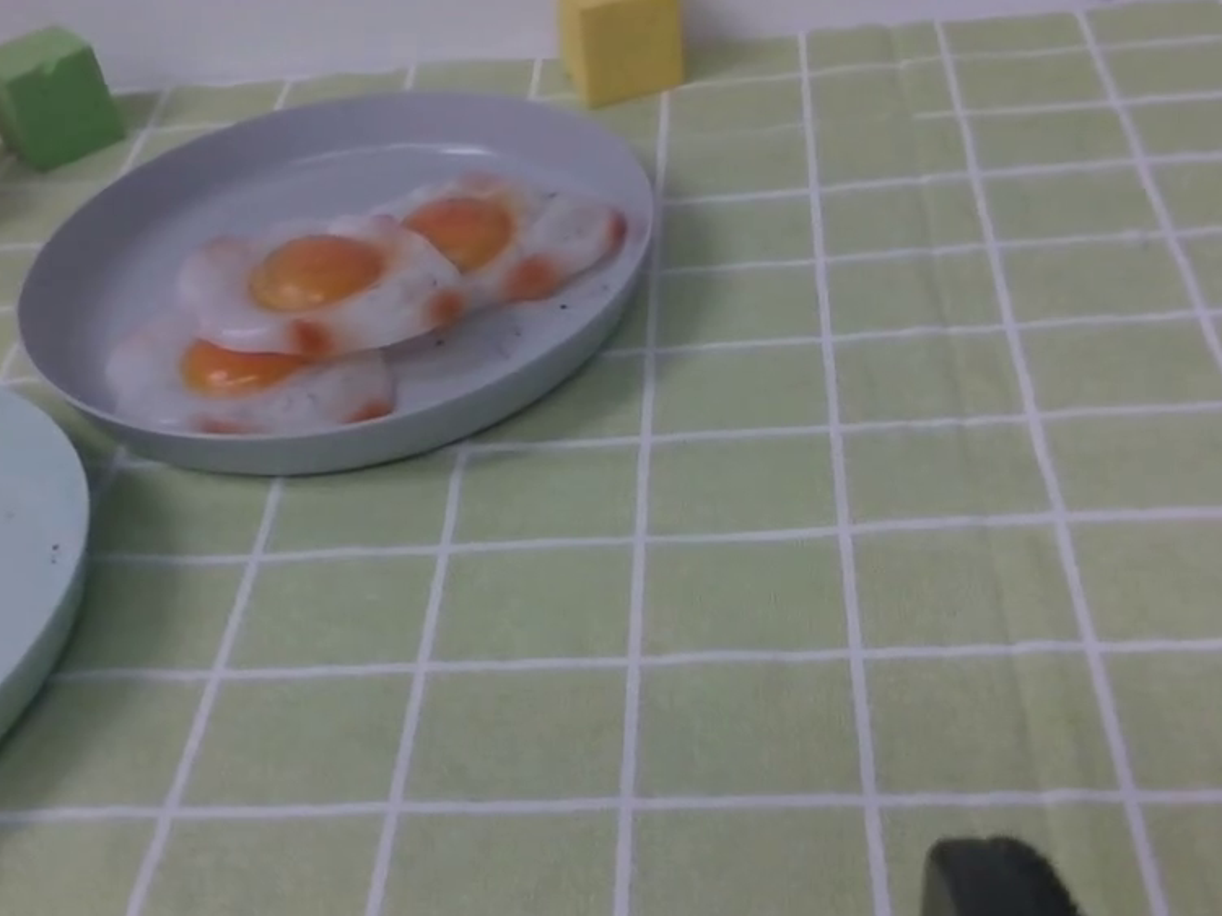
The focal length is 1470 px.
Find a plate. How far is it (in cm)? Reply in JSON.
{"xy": [329, 157], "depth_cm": 49.8}
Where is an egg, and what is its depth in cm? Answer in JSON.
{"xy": [321, 292], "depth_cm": 40.8}
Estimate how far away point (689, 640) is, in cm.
32.3
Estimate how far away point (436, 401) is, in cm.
37.3
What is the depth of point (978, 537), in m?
0.334
